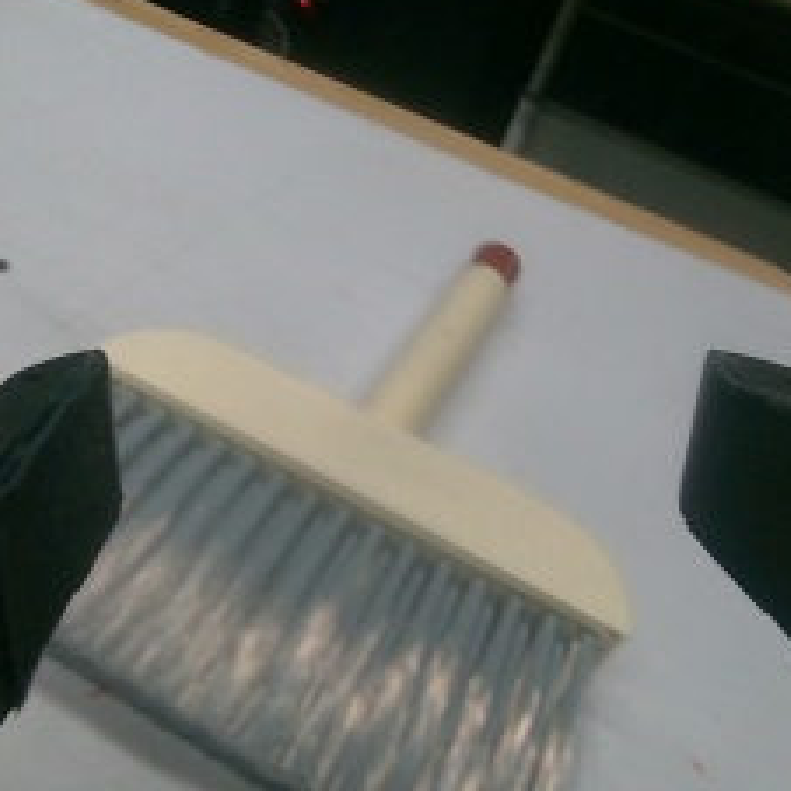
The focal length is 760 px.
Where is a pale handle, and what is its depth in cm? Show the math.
Pixel: (418, 379)
Opposite edges: (425, 321), (471, 353)
Apparent size = sqrt((471 - 425)**2 + (353 - 321)**2) = 56 px
True size ~ 2.2 cm
Distance from the camera = focal length * true size / apparent size = 760 * 2.2 / 56 = 29.9 cm
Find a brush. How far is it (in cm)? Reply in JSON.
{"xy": [351, 610], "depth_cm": 18.9}
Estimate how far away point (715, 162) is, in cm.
160.4
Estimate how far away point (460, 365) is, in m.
0.293
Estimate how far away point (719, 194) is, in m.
1.632
